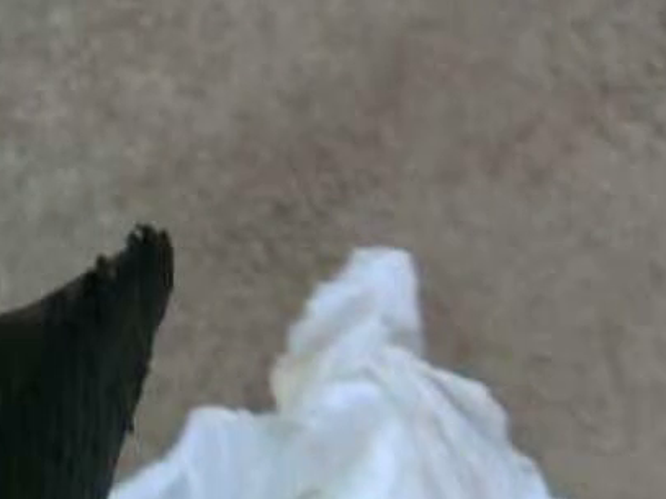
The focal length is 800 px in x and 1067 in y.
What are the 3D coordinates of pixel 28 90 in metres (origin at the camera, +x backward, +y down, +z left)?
(-0.238, -0.034, 0.085)

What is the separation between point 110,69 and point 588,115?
0.456 ft

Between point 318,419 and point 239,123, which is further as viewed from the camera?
point 239,123

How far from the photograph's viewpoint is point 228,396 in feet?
0.681

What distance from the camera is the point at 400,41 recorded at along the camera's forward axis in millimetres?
237

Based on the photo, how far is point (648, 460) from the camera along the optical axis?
0.196 metres

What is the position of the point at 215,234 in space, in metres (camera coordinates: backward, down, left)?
(-0.221, -0.003, 0.031)

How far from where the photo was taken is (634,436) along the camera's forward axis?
0.199 m

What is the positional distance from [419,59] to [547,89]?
0.126 ft

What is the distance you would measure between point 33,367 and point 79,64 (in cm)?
16.3

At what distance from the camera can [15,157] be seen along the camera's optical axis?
0.232 m

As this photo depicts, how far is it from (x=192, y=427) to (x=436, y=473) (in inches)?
2.26

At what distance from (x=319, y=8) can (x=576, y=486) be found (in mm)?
128

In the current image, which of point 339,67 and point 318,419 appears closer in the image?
point 318,419

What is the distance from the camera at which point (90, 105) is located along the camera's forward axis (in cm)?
23.6

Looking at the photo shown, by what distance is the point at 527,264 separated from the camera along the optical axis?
21.4 centimetres

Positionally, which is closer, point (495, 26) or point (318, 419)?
point (318, 419)

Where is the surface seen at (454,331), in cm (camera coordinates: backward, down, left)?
(-20.9, 1.6, -3.3)

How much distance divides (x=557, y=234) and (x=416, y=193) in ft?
0.132

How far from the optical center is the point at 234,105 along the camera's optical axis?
0.765ft

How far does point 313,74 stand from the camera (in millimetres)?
235
